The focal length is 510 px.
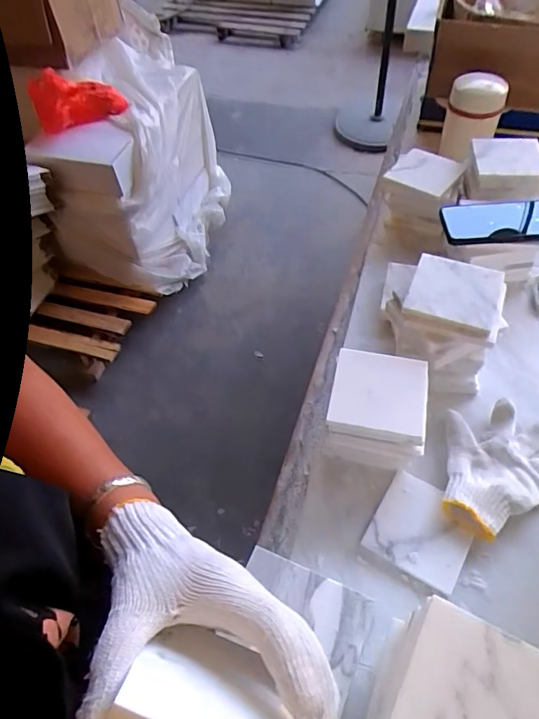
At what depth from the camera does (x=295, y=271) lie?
2.095 m

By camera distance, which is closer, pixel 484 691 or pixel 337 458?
pixel 484 691

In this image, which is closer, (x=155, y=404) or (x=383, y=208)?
(x=383, y=208)

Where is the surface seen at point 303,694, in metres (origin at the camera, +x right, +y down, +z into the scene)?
(0.017, 0.167, 0.255)

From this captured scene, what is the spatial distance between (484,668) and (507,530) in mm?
306

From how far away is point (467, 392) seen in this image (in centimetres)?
67.6

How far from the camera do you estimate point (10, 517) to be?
0.270m

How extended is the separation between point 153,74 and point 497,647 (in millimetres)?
1962

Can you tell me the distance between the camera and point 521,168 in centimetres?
78.2

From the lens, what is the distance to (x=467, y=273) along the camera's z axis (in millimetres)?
624

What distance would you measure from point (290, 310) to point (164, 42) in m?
1.213

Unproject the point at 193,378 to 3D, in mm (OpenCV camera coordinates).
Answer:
(-267, 68, 1799)

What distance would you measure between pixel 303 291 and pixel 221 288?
0.327 m

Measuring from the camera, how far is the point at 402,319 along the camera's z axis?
23.93 inches

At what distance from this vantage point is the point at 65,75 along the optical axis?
1.583 m

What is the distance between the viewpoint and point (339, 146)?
2553 millimetres

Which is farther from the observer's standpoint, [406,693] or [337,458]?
[337,458]

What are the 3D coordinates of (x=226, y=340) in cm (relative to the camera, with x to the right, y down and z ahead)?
(-16.4, -7.3, 194.5)

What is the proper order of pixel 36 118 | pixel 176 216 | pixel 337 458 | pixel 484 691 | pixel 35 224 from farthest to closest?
pixel 176 216
pixel 35 224
pixel 36 118
pixel 337 458
pixel 484 691

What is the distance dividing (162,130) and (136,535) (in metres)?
1.661

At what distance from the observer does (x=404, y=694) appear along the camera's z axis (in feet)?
0.961

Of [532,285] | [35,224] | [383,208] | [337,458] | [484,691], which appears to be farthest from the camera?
[35,224]

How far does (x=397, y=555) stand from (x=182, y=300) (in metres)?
1.547
